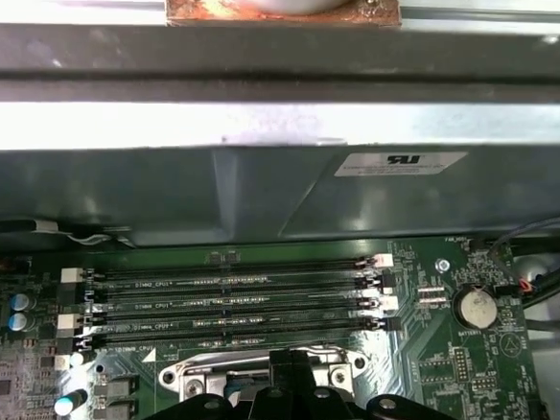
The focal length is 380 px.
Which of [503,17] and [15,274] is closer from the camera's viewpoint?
[15,274]

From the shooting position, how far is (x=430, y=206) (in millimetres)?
148

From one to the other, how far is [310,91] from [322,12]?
0.230 m

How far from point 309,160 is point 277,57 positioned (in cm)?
4.0

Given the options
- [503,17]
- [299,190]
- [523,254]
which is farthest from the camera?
[503,17]

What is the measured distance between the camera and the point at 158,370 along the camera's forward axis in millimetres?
179

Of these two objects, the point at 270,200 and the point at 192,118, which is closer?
the point at 192,118

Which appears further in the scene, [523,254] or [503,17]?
[503,17]

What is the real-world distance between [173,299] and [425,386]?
0.135 m

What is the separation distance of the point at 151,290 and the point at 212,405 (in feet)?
0.315

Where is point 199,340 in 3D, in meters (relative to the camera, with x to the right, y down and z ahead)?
(-0.039, 0.064, 0.184)

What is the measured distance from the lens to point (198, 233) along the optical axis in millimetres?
178

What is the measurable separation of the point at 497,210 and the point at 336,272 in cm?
7.9

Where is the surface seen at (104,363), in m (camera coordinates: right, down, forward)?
(-0.084, 0.073, 0.176)

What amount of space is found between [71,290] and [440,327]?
184 mm

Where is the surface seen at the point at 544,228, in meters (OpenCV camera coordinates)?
(0.155, 0.011, 0.225)

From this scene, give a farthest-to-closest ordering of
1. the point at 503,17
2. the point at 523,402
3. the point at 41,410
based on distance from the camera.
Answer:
the point at 503,17
the point at 523,402
the point at 41,410

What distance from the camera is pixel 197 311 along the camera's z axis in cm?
18.6

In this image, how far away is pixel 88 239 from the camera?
0.546ft

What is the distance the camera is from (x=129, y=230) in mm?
170

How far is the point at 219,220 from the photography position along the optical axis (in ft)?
0.504

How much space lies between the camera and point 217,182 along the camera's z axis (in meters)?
0.110

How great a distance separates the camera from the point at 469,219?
0.581 ft
